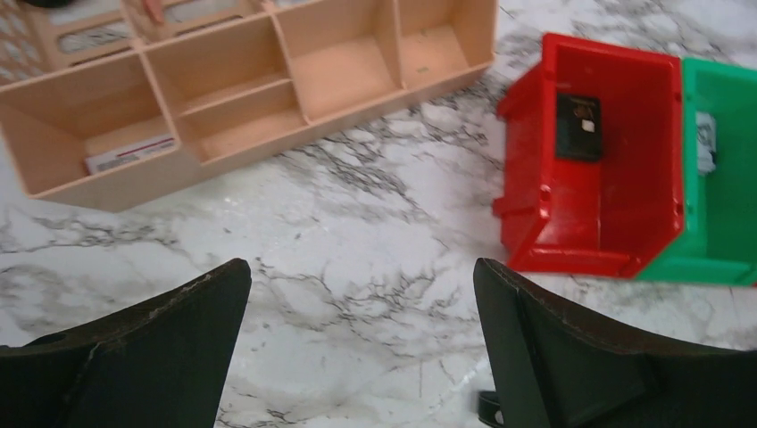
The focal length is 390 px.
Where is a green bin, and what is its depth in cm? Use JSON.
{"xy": [719, 205], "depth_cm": 37.4}
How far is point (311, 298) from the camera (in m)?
0.314
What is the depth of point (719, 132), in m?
0.377
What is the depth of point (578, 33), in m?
0.379
